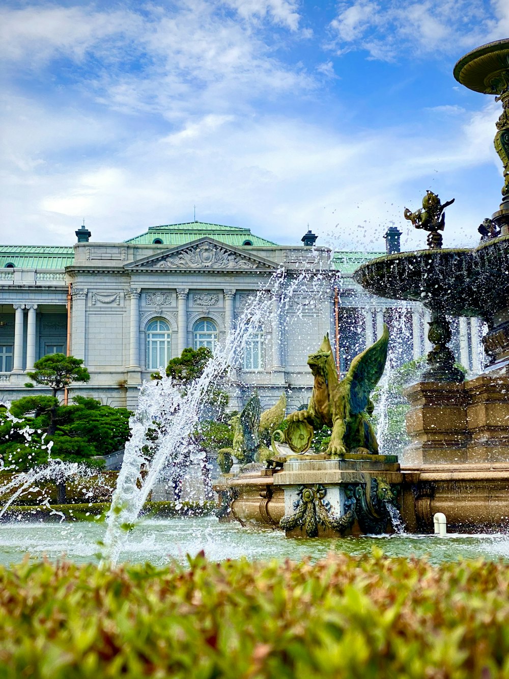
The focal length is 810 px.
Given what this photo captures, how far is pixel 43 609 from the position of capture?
253 centimetres

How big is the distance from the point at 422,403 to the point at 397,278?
6.71ft

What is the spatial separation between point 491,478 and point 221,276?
4668 centimetres

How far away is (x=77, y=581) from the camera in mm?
3053

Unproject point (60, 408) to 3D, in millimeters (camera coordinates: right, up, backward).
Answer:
(-8433, -2984, -35344)

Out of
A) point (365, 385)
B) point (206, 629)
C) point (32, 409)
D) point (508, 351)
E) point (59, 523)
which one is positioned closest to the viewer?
point (206, 629)

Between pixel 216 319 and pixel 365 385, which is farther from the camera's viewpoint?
pixel 216 319

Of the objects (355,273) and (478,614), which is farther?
(355,273)

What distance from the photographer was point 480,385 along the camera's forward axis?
458 inches

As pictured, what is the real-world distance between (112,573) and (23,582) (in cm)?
36

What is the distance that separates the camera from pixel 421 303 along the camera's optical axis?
1429 cm

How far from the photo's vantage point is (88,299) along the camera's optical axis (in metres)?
55.1

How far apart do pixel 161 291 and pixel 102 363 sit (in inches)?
250

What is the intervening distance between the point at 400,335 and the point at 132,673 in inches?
1869

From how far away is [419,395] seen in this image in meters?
12.0

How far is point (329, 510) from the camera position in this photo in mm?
9398

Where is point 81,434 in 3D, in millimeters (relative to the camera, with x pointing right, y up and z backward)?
(-7465, -4112, -35156)

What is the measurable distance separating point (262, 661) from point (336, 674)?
0.20 metres

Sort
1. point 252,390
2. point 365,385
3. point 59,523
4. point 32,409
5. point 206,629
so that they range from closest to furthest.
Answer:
point 206,629, point 365,385, point 59,523, point 32,409, point 252,390

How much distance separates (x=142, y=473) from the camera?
3372 cm

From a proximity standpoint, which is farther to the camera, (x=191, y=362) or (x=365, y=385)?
(x=191, y=362)

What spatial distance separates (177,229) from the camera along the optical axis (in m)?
59.7

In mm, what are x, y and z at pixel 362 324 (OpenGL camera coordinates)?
(7209, 988, -54500)
